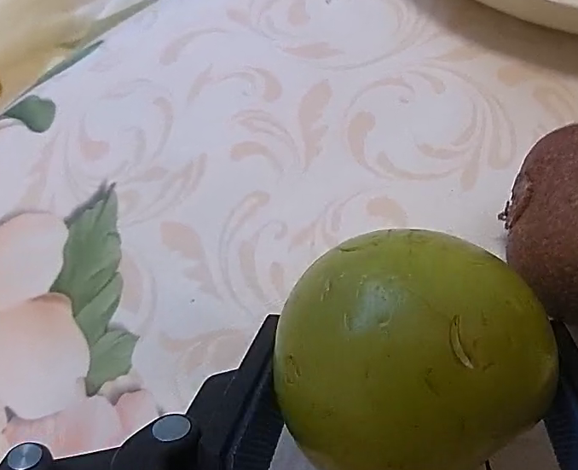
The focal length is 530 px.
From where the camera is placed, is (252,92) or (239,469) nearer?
(239,469)

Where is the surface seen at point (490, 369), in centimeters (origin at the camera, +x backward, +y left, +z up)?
(-7.8, -3.1, -2.2)

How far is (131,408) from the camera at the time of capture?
152 mm

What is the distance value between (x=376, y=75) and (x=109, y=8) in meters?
0.454

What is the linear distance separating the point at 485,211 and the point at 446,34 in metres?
0.070

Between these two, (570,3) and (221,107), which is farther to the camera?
(221,107)

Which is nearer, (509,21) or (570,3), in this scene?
(570,3)

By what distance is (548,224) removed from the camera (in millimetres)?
102

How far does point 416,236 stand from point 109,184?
0.127 meters

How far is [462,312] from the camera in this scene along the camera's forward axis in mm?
81

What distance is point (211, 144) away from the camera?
0.178 meters

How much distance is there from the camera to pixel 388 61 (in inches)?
6.79

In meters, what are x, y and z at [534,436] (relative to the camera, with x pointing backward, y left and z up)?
(-0.120, -0.061, -0.054)

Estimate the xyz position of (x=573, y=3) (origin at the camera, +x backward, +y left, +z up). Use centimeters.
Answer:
(-12.3, -7.8, 6.6)

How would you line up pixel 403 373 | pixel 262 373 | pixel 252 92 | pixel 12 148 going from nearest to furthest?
pixel 403 373
pixel 262 373
pixel 252 92
pixel 12 148

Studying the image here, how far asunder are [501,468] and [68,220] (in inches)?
6.43

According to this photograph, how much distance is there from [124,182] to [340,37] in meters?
0.094

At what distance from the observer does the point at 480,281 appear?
0.086 m

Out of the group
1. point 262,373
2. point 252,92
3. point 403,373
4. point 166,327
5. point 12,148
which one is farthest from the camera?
point 12,148

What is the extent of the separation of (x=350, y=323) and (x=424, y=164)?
0.281ft

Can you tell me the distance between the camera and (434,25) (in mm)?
174

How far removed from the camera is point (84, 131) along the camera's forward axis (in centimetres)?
19.8

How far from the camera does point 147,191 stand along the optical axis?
17.8 centimetres
